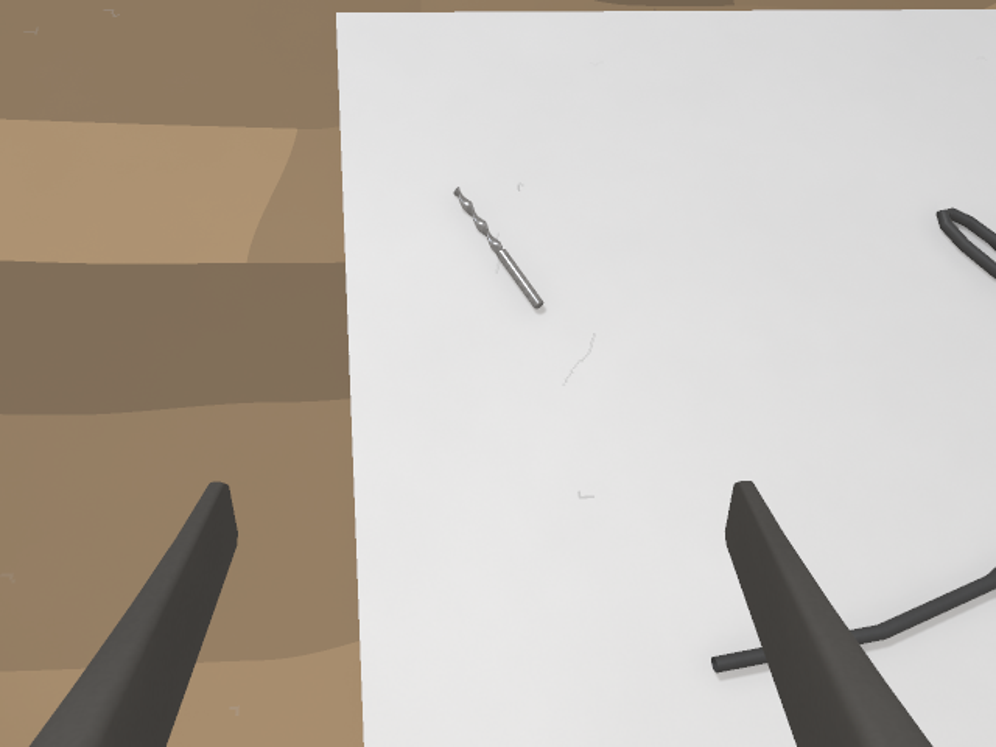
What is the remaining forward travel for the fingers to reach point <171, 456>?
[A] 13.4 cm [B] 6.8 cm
[B] 6.8 cm
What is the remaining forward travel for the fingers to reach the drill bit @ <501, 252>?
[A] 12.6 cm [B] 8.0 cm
[A] 12.6 cm
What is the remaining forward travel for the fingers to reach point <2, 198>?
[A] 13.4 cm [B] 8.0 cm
[A] 13.4 cm
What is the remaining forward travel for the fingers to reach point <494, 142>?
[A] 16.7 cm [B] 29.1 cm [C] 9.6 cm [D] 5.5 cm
[A] 16.7 cm
